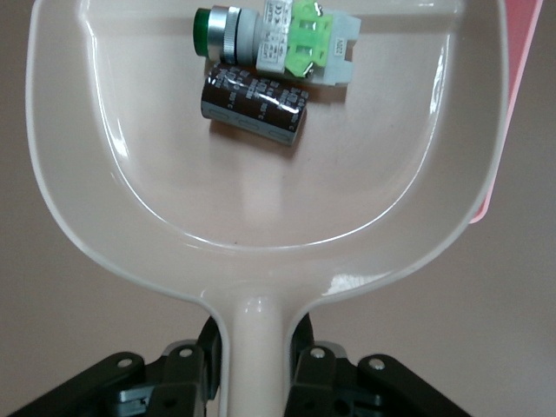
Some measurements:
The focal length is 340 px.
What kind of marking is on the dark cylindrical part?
light printed lettering
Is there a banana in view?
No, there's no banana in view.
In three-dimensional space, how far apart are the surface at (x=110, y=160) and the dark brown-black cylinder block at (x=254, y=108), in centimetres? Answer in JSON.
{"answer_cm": 8.9}
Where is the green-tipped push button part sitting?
It's in the white scoop-shaped pan, right next to the dark cylinder.
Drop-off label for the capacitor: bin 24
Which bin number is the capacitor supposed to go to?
bin 24
